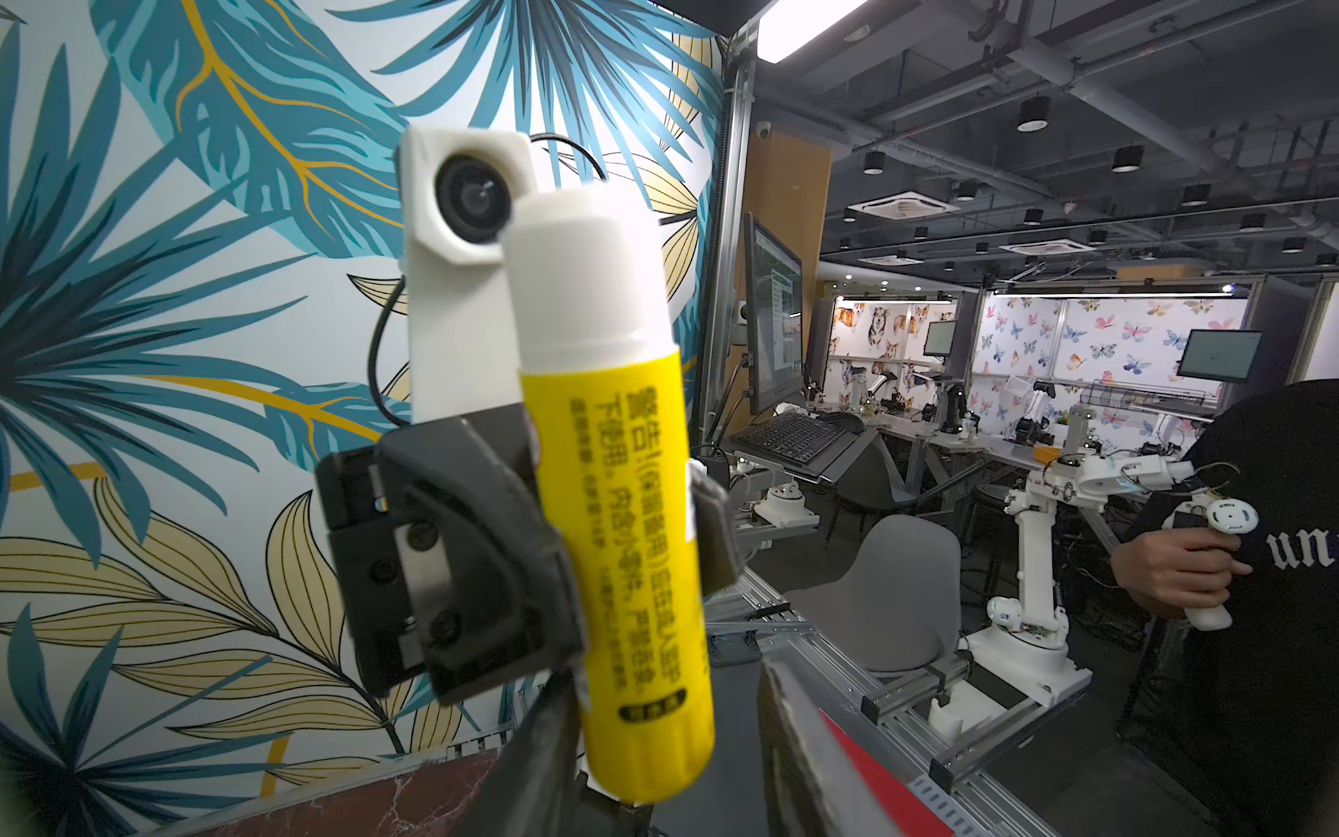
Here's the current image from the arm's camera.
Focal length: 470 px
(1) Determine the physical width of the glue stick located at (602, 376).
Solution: 21 millimeters
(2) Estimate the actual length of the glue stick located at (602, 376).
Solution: 85 millimeters
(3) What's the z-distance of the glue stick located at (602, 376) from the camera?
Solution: 60 millimeters
